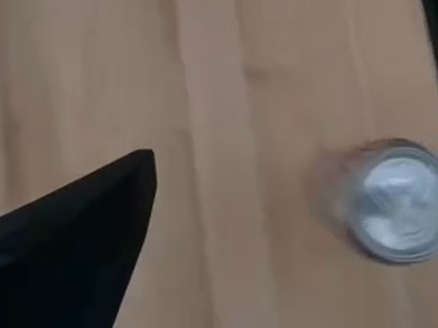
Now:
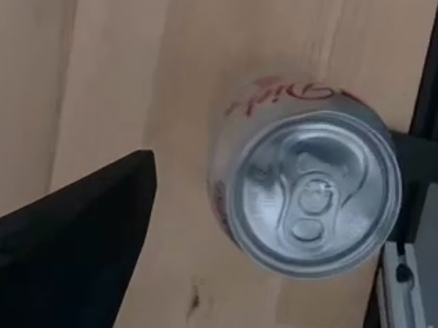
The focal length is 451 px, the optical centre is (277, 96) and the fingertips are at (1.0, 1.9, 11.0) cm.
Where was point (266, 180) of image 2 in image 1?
[373, 206]
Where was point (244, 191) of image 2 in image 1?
[362, 219]
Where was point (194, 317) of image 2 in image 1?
out of view
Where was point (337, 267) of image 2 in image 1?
out of view
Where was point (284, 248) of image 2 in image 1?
[402, 244]
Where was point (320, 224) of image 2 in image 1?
[417, 222]
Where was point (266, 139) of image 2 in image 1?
[362, 182]
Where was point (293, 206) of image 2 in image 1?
[395, 216]
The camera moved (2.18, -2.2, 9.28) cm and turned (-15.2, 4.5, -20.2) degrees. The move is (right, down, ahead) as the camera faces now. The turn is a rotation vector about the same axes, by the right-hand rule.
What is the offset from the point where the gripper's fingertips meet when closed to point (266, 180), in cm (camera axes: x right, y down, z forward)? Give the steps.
Same point in image 1: (373, 206)
Lens distortion: small
Corrected for the turn = (373, 206) rotated by (15.2, -4.5, 20.2) degrees = (313, 105)
Disparity in y = 105 − 180 = -75 px
Pixels from centre = 105 − 96 = 9 px
Depth = (focal length × move down − pixels from centre × move ahead) / disparity = (451 × (-2.2) − 9 × 9.28) / (-75) = (-992.2 − 83.52) / (-75) = -1075.72 / (-75) = 14.3 cm
Right of the camera = (x − centre x) × depth / focal length = (266 − 277) × 14.3 / 451 = -0.3 cm
Down from the camera = (y − centre y) × depth / focal length = (180 − 96) × 14.3 / 451 = 2.7 cm
From the fingertips = (right, down, depth) − fingertips = (-0.3, 2.7, 14.3) − (1.0, 1.9, 11.0) = (-1.3, 0.8, 3.3) cm
Would closing now pinch that exact spot? no
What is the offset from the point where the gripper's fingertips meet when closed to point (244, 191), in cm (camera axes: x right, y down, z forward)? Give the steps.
Same point in image 1: (362, 219)
Lens distortion: small
Corrected for the turn = (362, 219) rotated by (15.2, -4.5, 20.2) degrees = (299, 113)
Disparity in y = 113 − 191 = -78 px
Pixels from centre = 113 − 96 = 17 px
Depth = (focal length × move down − pixels from centre × move ahead) / disparity = (451 × (-2.2) − 17 × 9.28) / (-78) = (-992.2 − 157.76) / (-78) = -1149.96 / (-78) = 14.7 cm
Right of the camera = (x − centre x) × depth / focal length = (244 − 277) × 14.7 / 451 = -1.1 cm
Down from the camera = (y − centre y) × depth / focal length = (191 − 96) × 14.7 / 451 = 3.1 cm
From the fingertips = (right, down, depth) − fingertips = (-1.1, 3.1, 14.7) − (1.0, 1.9, 11.0) = (-2.1, 1.2, 3.7) cm
Would closing now pinch that exact spot? no
